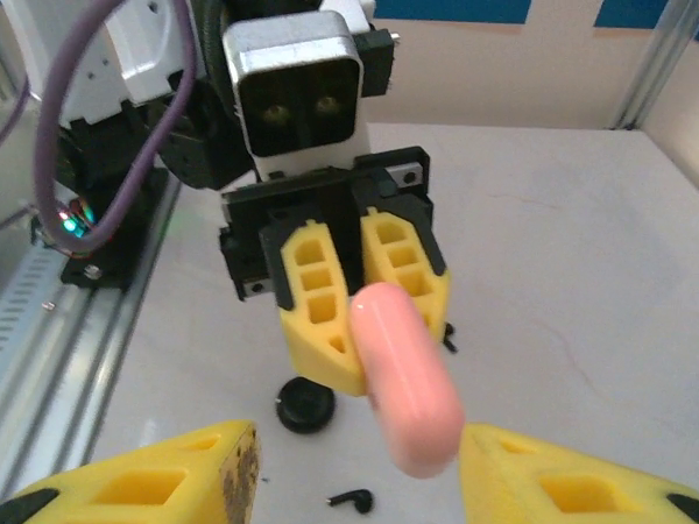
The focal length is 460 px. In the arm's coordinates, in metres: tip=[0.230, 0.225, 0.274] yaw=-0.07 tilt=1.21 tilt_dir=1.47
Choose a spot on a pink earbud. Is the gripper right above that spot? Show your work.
Pink earbud: at (415, 401)
Where the gripper would land: below the image
Gap right in the image ≈ 0.017 m
Gap up in the image ≈ 0.023 m
Image right, in the arm's axes = (cos(yaw), sin(yaw)) = (cos(-0.07), sin(-0.07)) = (0.998, -0.070)
Image up, in the arm's axes = (-sin(yaw), cos(yaw)) = (0.070, 0.998)
Move = gap right · image right + gap up · image up = 0.017 · (0.998, -0.070) + 0.023 · (0.070, 0.998) = (0.019, 0.022) m
Target = tip + move = (0.230, 0.225) + (0.019, 0.022) = (0.249, 0.247) m
Distance to move = √(0.019² + 0.022²) = 0.029 m
Lined up (within 0.02 m)? 0.029 ≥ 0.02, so no
